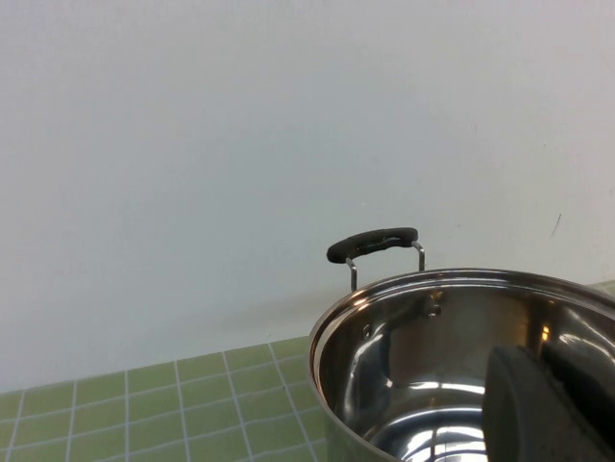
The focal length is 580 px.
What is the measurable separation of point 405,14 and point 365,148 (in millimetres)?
123

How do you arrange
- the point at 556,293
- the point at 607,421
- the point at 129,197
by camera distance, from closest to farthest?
the point at 607,421 < the point at 556,293 < the point at 129,197

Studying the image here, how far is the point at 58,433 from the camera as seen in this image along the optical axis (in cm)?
50.3

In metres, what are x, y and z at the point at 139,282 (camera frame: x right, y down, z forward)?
(-0.156, 0.041, 0.554)

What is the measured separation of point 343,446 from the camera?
31.1cm

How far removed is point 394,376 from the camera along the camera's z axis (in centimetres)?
46.3

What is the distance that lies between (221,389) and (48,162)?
0.253m

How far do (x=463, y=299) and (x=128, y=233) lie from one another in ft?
0.988

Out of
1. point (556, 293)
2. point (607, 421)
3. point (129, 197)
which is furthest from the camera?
point (129, 197)

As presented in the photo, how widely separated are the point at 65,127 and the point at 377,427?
35.2 centimetres

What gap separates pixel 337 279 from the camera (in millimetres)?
606

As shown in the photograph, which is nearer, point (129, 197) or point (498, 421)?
point (498, 421)

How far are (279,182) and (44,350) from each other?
274mm

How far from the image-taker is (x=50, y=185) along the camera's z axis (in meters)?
0.502

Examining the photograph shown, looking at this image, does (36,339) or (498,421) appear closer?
(498,421)

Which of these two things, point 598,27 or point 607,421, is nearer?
point 607,421

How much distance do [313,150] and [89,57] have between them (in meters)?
0.207

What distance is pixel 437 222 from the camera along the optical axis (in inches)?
24.03

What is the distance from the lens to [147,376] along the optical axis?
0.570m

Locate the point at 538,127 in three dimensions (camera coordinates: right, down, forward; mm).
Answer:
(240, -114, 597)

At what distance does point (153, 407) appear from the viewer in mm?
527

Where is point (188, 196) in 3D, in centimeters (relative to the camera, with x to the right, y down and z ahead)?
(-10.6, -3.9, 53.4)

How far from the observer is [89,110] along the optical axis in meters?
0.487
